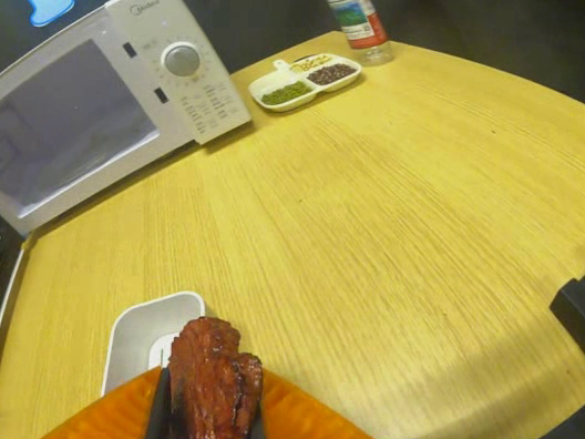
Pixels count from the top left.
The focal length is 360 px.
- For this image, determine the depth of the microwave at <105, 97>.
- 364 millimeters
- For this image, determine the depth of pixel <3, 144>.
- 350 millimeters
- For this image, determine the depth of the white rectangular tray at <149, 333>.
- 218 millimeters
